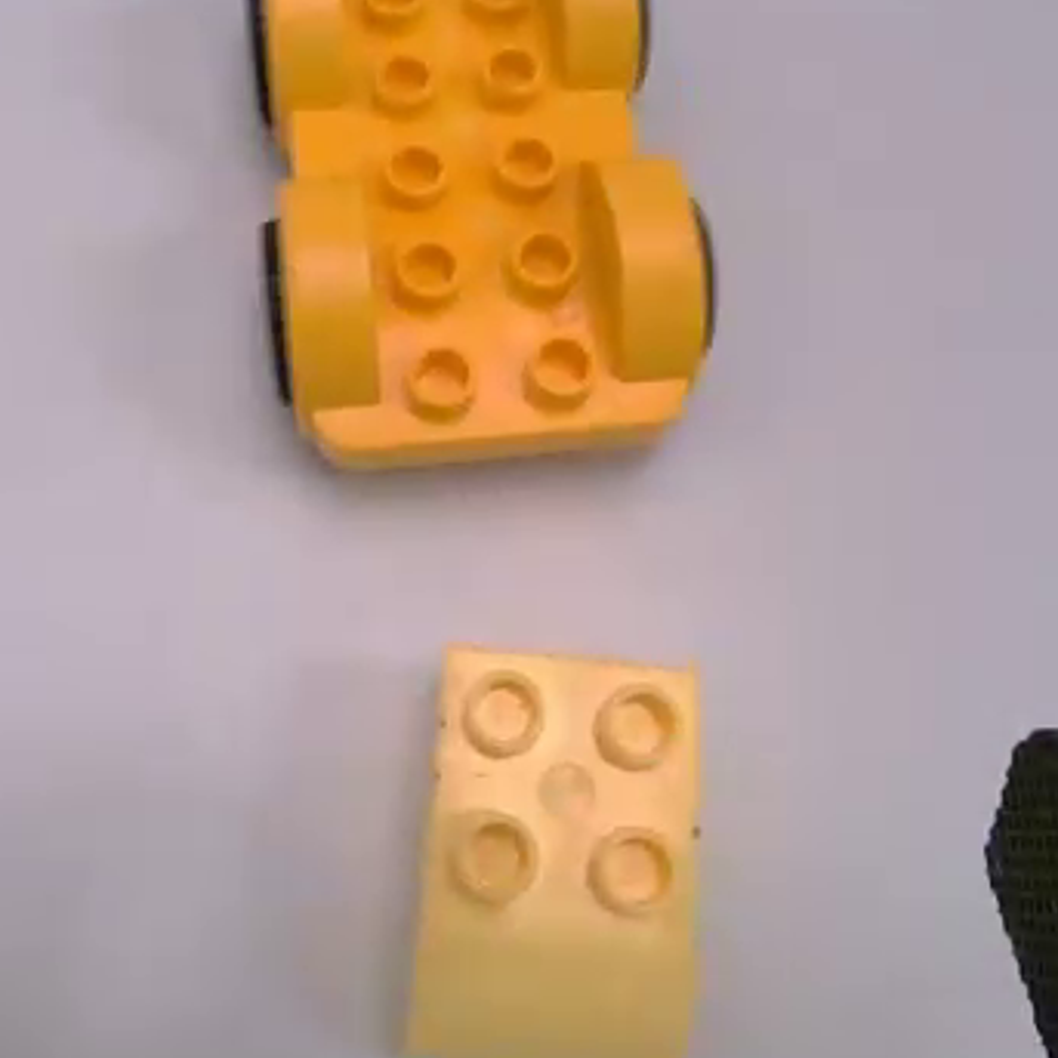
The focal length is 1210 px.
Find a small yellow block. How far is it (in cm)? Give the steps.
Location: (559, 880)
Edge pixels: (427, 854), (695, 880)
Span in the image = √((695 − 427)² + (880 − 854)²) = 269 px
Actual span ≈ 3.0 cm
Depth = focal length × actual span ÷ span in the image = 1210 × 3.0 ÷ 269 = 13.5 cm
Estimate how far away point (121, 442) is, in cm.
17.6
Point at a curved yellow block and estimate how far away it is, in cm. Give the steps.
Location: (643, 235)
Edge pixels: (632, 162), (659, 376)
Span in the image = √((659 − 632)² + (376 − 162)²) = 216 px
Actual span ≈ 2.9 cm
Depth = focal length × actual span ÷ span in the image = 1210 × 2.9 ÷ 216 = 16.2 cm
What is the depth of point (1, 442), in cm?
17.6
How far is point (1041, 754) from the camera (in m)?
0.089
